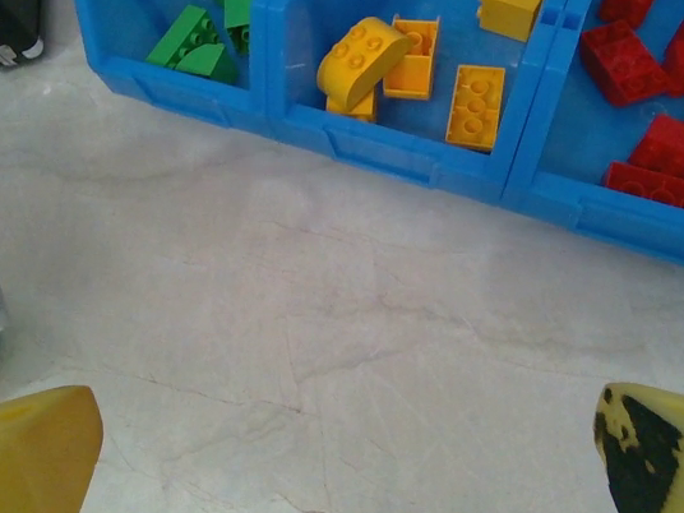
> What size is the orange lego near [371, 49] along its longest edge?
A) 6.1 cm
B) 2.9 cm
C) 8.8 cm
D) 4.2 cm
A) 6.1 cm
> Checking: how far is the orange lego near [371, 49] from my camera right now?
A) 46.1 cm
B) 32.0 cm
B) 32.0 cm
> width of the orange lego near [371, 49]?
A) 3.5 cm
B) 7.9 cm
C) 5.3 cm
A) 3.5 cm
> Depth estimate for the blue bin near [576, 132], please.
A) 145.7 cm
B) 70.4 cm
C) 16.5 cm
D) 34.1 cm
D) 34.1 cm
